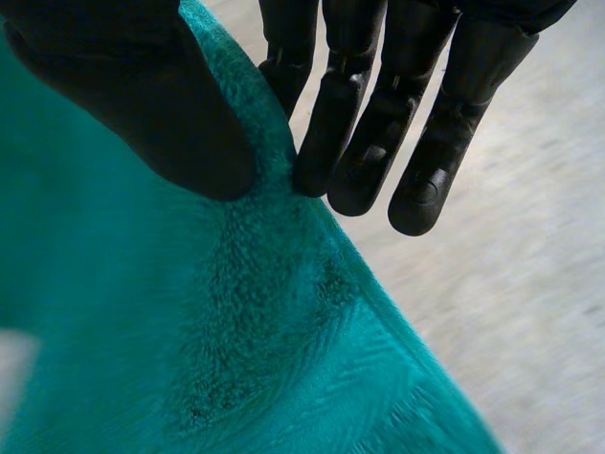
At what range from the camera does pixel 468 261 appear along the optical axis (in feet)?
2.021

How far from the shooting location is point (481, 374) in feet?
1.816

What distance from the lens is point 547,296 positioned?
23.15 inches

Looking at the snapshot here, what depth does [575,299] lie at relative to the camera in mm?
581

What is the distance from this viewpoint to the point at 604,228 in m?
0.612

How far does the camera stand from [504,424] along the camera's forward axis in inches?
20.84

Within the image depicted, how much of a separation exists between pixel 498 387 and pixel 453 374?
0.067 meters

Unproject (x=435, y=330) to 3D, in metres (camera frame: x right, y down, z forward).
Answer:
(0.201, 0.157, 0.573)

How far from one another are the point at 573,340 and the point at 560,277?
9.6 cm

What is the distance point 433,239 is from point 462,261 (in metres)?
0.058

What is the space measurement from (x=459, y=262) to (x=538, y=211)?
0.167 metres

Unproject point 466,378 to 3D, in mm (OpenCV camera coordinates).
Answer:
(239, 221, 549)

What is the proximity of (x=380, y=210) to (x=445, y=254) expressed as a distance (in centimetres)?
13.0

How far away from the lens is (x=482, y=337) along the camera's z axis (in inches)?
22.55

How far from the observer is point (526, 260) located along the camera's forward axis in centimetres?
61.0

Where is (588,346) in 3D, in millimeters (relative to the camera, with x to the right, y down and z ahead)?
(421, 176, 557)

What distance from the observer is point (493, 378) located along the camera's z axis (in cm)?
55.1

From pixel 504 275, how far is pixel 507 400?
18.6 centimetres
